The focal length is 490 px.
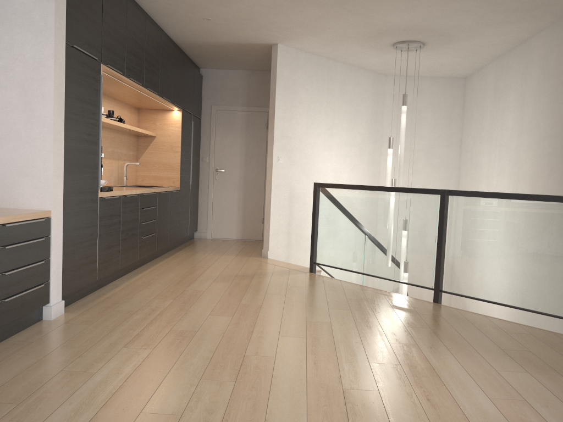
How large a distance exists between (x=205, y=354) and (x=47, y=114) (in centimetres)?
189

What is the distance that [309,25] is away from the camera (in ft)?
17.3

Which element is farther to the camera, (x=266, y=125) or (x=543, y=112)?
(x=266, y=125)

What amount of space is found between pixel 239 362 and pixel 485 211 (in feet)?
7.95

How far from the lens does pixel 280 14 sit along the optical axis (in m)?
4.98

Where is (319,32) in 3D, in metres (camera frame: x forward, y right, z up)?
(5.51, 0.43, 2.02)

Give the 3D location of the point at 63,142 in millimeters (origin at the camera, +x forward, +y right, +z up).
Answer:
(3390, -1516, 480)

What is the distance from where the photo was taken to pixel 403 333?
11.1ft

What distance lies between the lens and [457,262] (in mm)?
4161

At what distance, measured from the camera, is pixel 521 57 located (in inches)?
220

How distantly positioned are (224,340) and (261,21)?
141 inches

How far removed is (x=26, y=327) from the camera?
3129mm

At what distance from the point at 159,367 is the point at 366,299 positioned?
222cm

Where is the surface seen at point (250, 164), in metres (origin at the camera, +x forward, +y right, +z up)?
(7.78, -0.49, 0.74)

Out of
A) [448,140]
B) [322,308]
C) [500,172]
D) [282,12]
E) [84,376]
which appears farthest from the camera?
[448,140]

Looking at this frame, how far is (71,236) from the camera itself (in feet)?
11.7

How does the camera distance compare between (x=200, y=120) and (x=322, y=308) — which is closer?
(x=322, y=308)

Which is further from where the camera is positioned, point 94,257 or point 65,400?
point 94,257

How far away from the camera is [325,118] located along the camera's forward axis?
675 centimetres

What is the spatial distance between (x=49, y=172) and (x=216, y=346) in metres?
1.62

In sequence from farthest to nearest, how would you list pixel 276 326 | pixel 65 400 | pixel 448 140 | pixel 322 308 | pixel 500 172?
pixel 448 140 > pixel 500 172 > pixel 322 308 > pixel 276 326 > pixel 65 400

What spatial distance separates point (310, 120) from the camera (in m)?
6.55

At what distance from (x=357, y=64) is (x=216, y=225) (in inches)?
129
